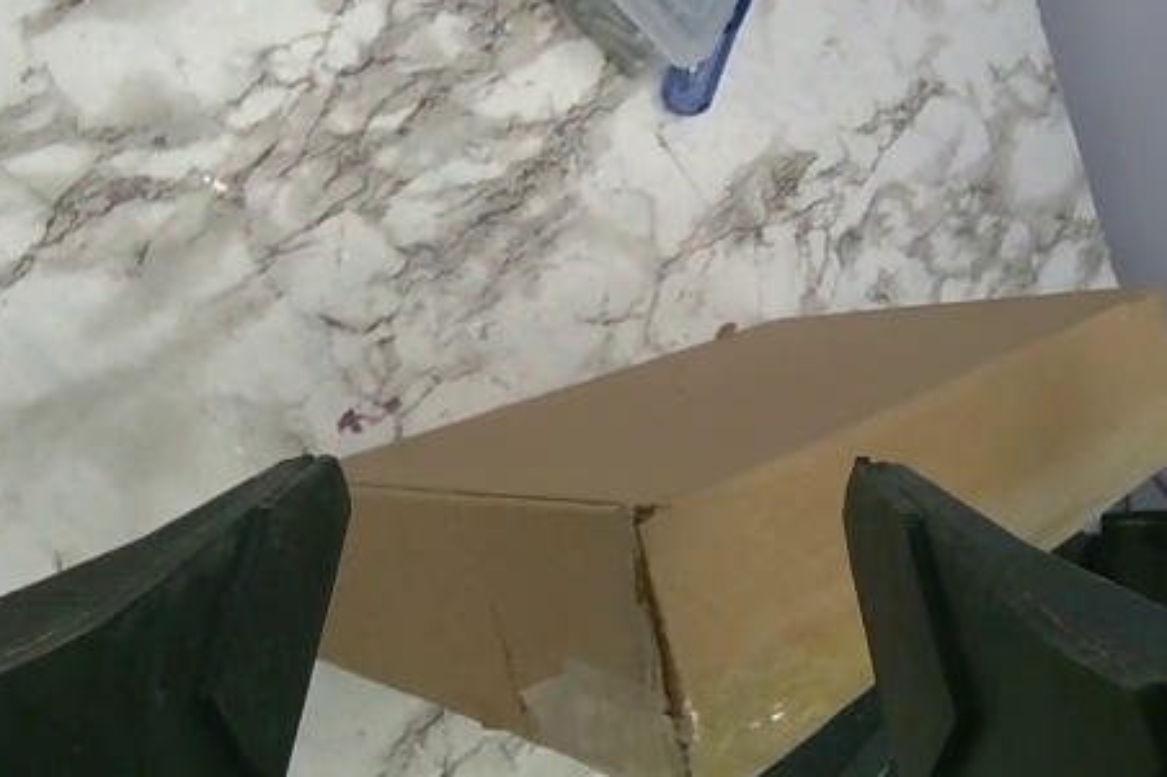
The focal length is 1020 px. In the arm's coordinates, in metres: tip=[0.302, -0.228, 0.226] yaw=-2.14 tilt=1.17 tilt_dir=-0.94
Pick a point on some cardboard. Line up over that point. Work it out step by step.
Cardboard: pixel (597, 569)
Going straight down, the gripper lands at: (161, 498)
Gap right in the picture ≈ 0.037 m
Gap up in the picture ≈ -0.015 m
Picture right, in the arm's axes = (cos(yaw), sin(yaw)) = (cos(-2.14), sin(-2.14)) = (-0.539, -0.842)
Picture up, in the arm's axes = (-sin(yaw), cos(yaw)) = (0.842, -0.539)
Move = gap right · picture right + gap up · picture up = 0.037 · (-0.539, -0.842) + (-0.015) · (0.842, -0.539) = (-0.033, -0.023) m
New position = tip + move = (0.302, -0.228) + (-0.033, -0.023) = (0.269, -0.251) m
Length of the move = √((-0.033)² + (-0.023)²) = 0.040 m
Lined up before the move (within 0.02 m)? 0.040 ≥ 0.02, so no
